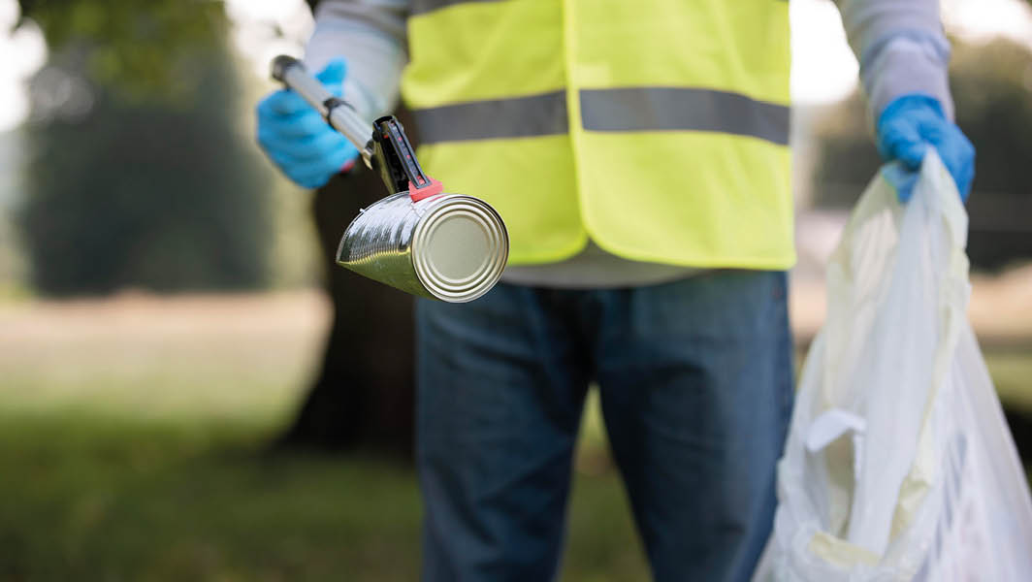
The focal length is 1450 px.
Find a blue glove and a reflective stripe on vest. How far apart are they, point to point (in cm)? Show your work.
Blue glove: pixel (305, 134), depth: about 146.3 cm
Reflective stripe on vest: pixel (608, 114), depth: about 140.7 cm
Difference across the image: about 30.3 cm
Depth difference = 146.3 - 140.7 = 5.6 cm
Straight-line distance = sqrt(difference across the image^2 + depth difference^2) = sqrt(30.3^2 + 5.6^2) = 30.8 cm
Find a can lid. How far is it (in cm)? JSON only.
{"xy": [460, 247], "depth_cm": 113.4}
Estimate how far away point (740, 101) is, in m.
1.416
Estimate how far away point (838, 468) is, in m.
1.475
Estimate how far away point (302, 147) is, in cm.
146.7
